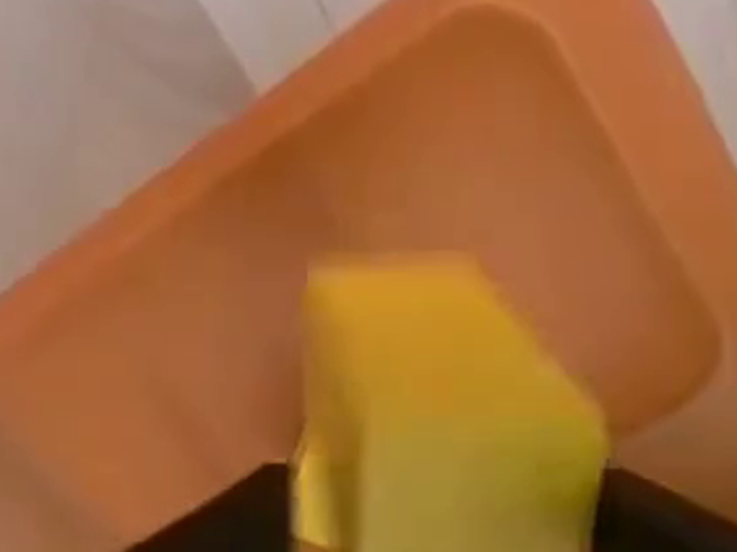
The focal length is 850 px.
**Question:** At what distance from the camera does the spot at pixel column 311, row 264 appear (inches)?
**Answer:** 8 in

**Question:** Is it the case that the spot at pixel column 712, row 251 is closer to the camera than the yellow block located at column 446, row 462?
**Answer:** no

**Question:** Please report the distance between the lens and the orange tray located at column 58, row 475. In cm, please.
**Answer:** 23 cm

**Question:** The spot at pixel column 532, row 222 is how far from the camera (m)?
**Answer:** 0.20 m

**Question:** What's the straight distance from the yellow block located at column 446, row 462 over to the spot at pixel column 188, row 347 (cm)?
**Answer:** 13 cm

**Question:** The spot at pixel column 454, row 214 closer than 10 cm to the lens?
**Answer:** no

